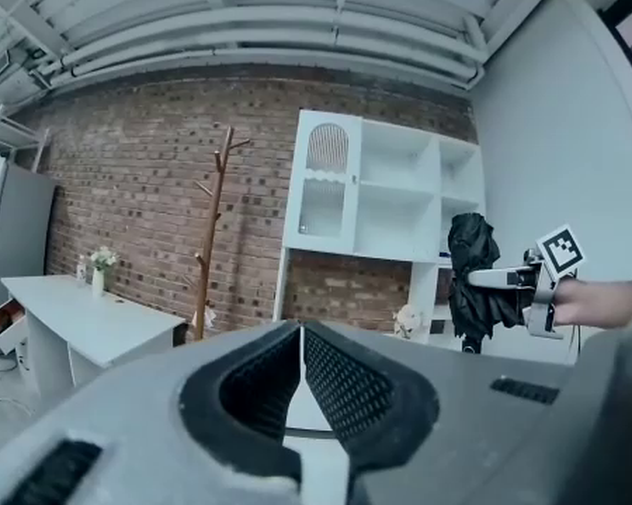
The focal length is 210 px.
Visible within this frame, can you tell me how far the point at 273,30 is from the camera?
0.85 metres

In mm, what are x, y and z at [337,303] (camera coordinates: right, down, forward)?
(124, 293, 1217)

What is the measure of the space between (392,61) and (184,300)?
6.758 feet

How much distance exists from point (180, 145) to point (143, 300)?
3.476 ft

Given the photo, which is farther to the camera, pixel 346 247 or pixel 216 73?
pixel 216 73

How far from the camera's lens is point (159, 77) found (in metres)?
1.07

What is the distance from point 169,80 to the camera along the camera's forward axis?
3.557ft

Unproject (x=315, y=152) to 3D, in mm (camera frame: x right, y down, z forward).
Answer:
(1, -439, 862)

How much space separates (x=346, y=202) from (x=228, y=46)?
1.37 metres

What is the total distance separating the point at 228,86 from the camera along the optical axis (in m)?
1.12

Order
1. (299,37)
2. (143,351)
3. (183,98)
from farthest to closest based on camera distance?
(183,98) → (299,37) → (143,351)

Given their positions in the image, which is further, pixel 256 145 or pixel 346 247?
pixel 256 145

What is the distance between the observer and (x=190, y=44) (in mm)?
856

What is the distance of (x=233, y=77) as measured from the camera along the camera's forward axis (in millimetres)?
1124

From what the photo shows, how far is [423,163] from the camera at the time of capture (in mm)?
1039

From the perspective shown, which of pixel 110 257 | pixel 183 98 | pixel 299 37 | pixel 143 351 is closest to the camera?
pixel 143 351

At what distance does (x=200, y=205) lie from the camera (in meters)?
1.14

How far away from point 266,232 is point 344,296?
22.74 inches

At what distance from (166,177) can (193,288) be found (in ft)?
2.41

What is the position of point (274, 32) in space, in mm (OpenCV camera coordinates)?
(-229, -1315, 855)

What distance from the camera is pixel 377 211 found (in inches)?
44.82

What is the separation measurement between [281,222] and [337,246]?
1.441 ft

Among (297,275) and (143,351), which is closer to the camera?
(143,351)
